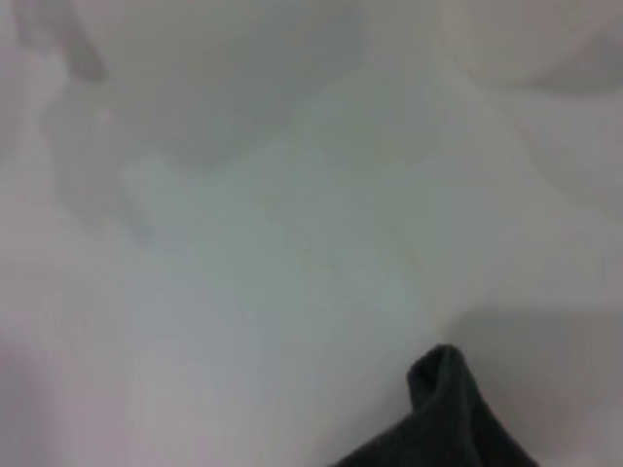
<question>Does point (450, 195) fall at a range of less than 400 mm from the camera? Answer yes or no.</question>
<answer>yes</answer>
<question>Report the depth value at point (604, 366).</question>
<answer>226 mm</answer>
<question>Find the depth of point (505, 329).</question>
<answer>228 mm</answer>
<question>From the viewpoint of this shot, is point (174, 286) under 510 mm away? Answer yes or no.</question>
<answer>yes</answer>
